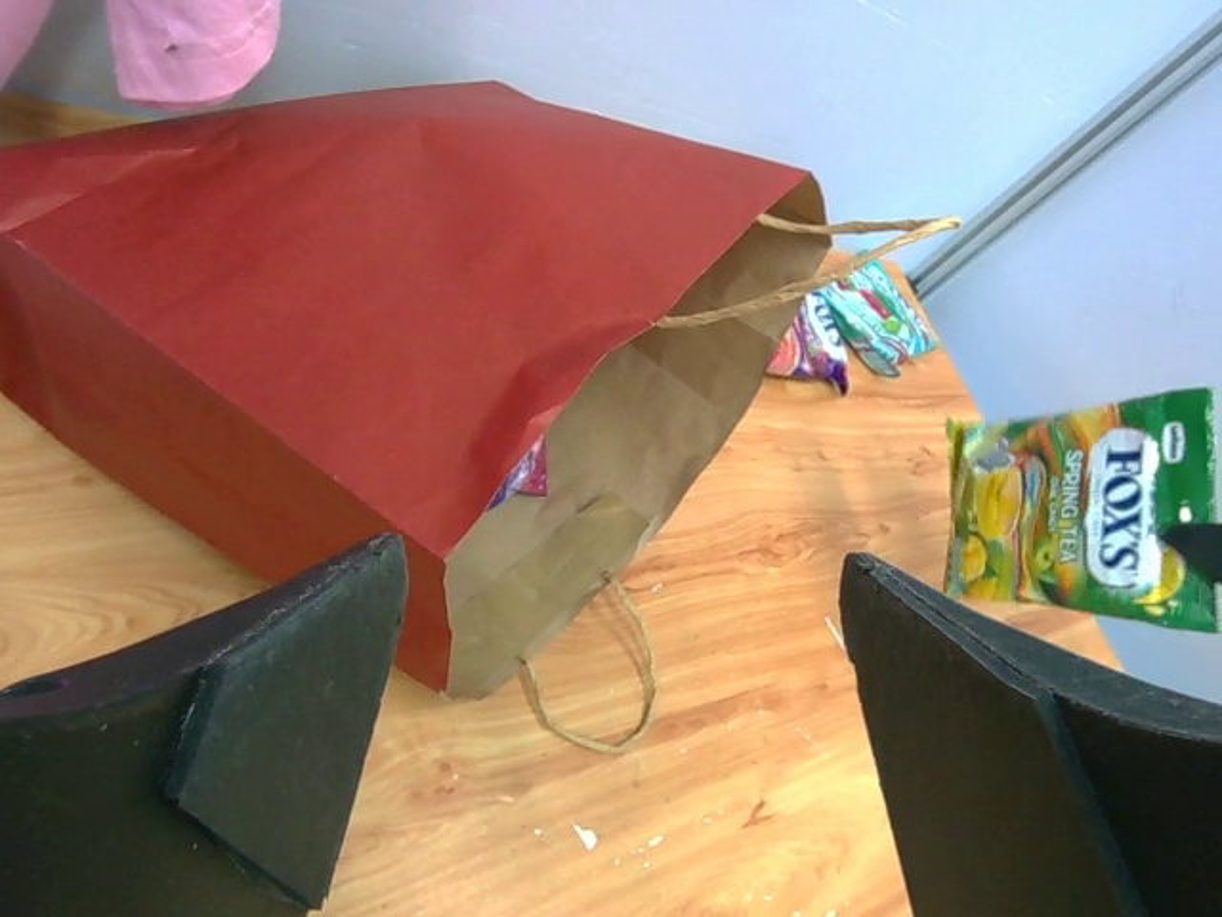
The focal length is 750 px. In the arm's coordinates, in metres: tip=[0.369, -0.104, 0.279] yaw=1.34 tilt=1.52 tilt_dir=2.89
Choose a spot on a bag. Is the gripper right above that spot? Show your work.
Bag: at (382, 287)
Going straight down, the gripper lands at: (345, 804)
Gap right in the picture ≈ -0.058 m, ignoring height (the point only appears right of the landing spot because of the viewpoint)
Gap up in the picture ≈ 0.141 m
Picture right, in the arm's axes = (cos(yaw), sin(yaw)) = (cos(1.34), sin(1.34)) = (0.229, 0.973)
Picture up, in the arm's axes = (-sin(yaw), cos(yaw)) = (-0.973, 0.229)
Move = gap right × picture right + gap up × picture up = -0.058 × (0.229, 0.973) + 0.141 × (-0.973, 0.229) = (-0.150, -0.024) m
Target = tip + move = (0.369, -0.104) + (-0.150, -0.024) = (0.219, -0.128) m
Length of the move = √((-0.150)² + (-0.024)²) = 0.152 m
Lined up (within 0.02 m)? 0.152 ≥ 0.02, so no
